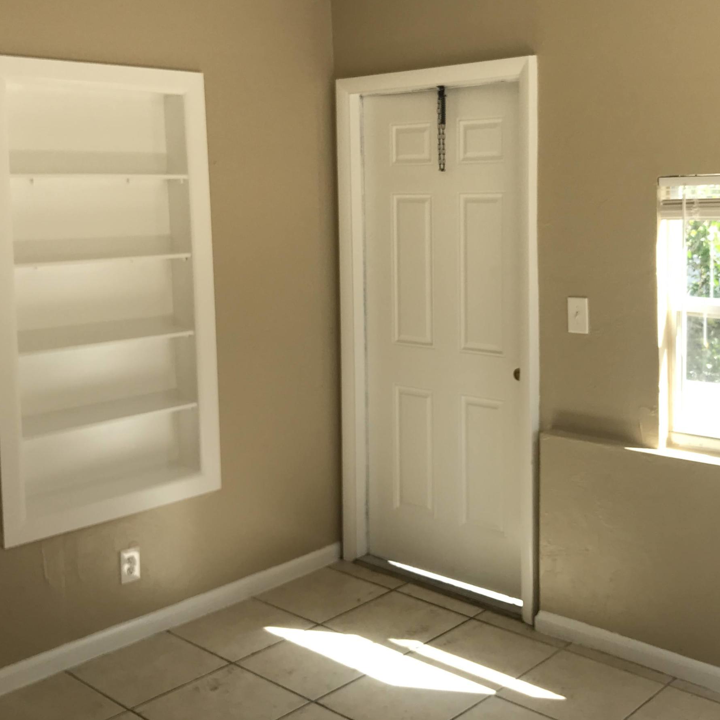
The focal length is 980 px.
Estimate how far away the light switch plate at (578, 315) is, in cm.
346.6
